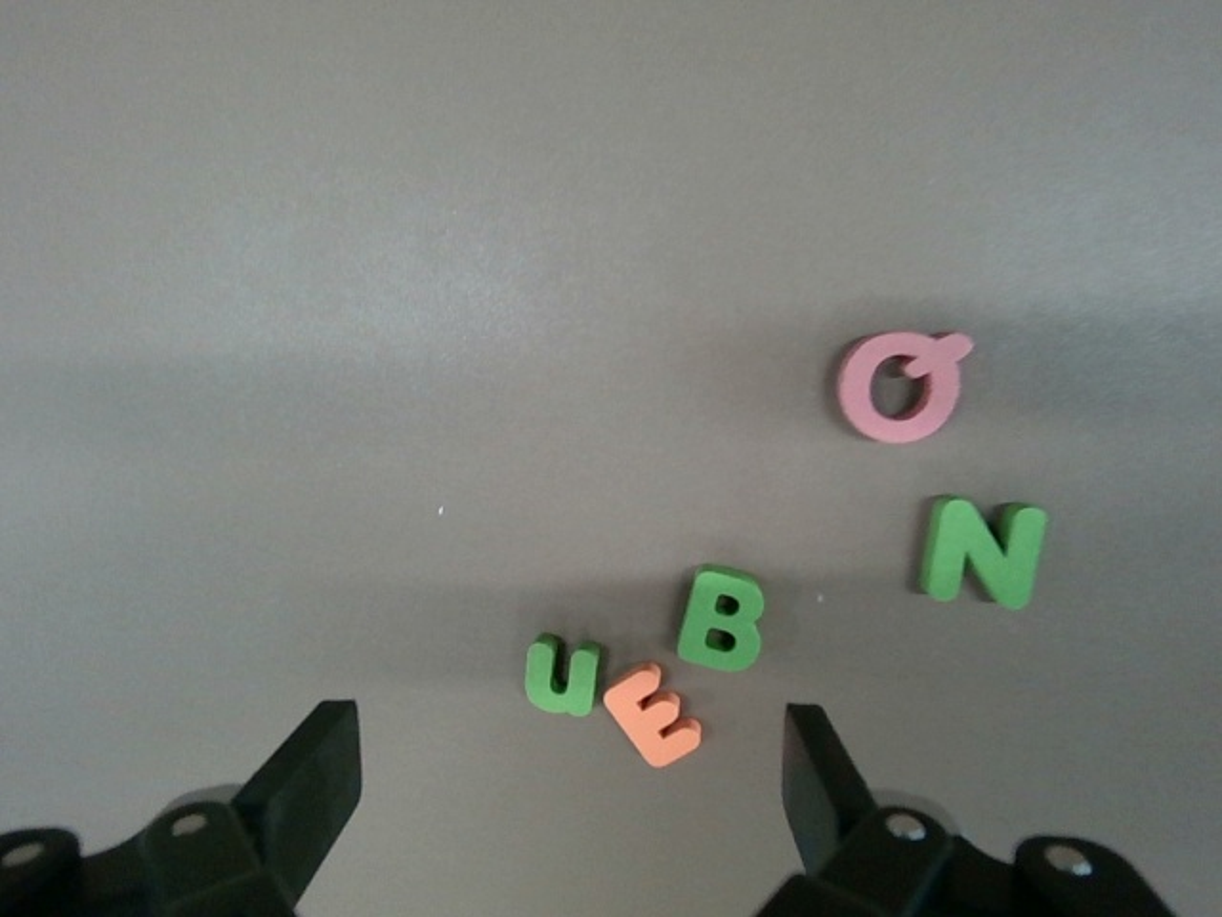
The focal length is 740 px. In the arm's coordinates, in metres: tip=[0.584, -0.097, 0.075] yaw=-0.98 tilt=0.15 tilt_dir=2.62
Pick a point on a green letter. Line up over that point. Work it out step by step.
Green letter: pixel (718, 635)
Going straight down, the gripper lands at: (618, 616)
Offset right in the picture: about 0.033 m
Offset up in the picture: about -0.004 m
Picture right, in the arm's axes = (cos(yaw), sin(yaw)) = (cos(-0.98), sin(-0.98)) = (0.557, -0.830)
Picture up, in the arm's axes = (-sin(yaw), cos(yaw)) = (0.830, 0.557)
Move = offset right * picture right + offset up * picture up = 0.033 * (0.557, -0.830) + (-0.004) * (0.830, 0.557) = (0.015, -0.030) m
Goal = tip + move = (0.584, -0.097) + (0.015, -0.030) = (0.599, -0.127) m
Distance to move = sqrt(0.015^2 + (-0.030)^2) = 0.034 m
Lined up before moving (within 0.02 m)? 0.034 >= 0.02, so no
